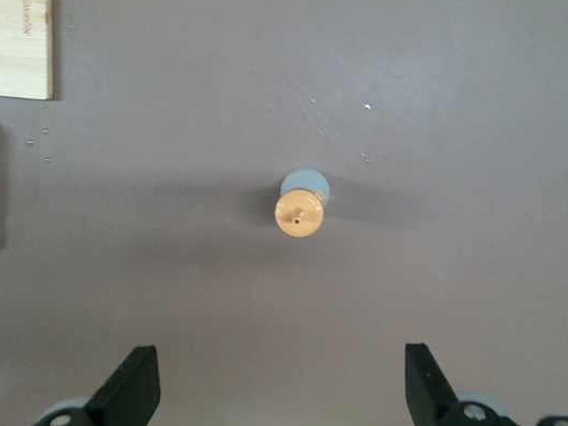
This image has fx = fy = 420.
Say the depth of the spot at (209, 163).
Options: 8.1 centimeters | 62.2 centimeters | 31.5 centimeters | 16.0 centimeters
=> 62.2 centimeters
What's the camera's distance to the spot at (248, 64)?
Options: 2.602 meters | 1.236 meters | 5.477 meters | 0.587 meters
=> 0.587 meters
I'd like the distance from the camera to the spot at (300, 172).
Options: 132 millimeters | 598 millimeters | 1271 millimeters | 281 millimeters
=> 598 millimeters
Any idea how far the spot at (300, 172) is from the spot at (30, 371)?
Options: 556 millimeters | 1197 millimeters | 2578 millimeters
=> 556 millimeters
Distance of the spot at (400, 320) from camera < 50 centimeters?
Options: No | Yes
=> No
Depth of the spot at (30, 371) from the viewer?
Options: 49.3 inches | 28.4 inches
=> 28.4 inches
